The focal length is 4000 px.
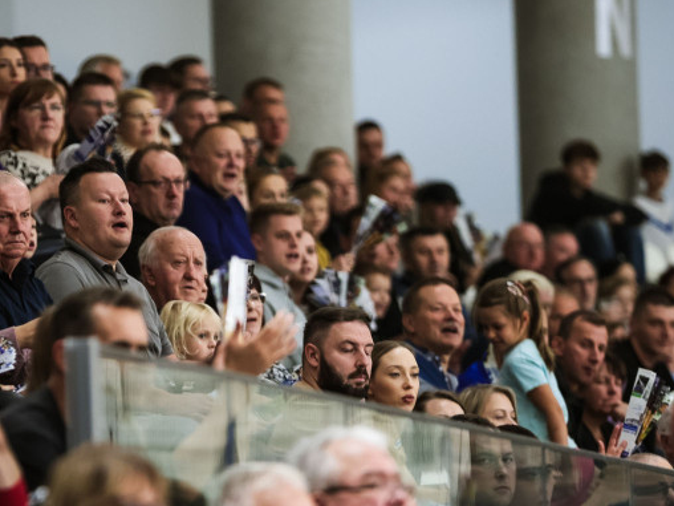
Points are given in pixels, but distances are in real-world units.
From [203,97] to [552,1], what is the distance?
35.7ft

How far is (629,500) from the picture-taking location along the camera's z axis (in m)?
10.6

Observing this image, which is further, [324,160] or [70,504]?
[324,160]

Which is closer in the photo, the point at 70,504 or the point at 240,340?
the point at 70,504

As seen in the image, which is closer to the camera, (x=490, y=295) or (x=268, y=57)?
(x=490, y=295)

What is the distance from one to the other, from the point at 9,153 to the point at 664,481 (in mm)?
4494

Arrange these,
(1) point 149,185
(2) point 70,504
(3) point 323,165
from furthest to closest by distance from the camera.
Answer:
(3) point 323,165, (1) point 149,185, (2) point 70,504

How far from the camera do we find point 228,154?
15.6m

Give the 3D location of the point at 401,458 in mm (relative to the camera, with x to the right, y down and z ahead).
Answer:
(145, 464, 9013)

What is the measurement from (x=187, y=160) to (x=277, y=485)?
9540 mm

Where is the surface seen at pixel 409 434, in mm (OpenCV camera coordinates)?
(165, 416, 9147)

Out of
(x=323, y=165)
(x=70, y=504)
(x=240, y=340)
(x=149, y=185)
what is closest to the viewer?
(x=70, y=504)

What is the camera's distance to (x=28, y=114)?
48.6ft

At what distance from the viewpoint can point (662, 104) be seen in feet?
117

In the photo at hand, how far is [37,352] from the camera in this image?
845 centimetres

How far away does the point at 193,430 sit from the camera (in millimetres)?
7983

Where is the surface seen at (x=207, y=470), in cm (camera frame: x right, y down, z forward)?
(-26, 43, 789)

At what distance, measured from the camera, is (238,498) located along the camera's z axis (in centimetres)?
745

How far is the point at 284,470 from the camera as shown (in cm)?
749

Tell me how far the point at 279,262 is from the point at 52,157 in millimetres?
1031

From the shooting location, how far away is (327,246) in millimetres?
18695

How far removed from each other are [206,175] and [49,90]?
0.95 meters

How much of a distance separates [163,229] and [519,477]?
295 cm
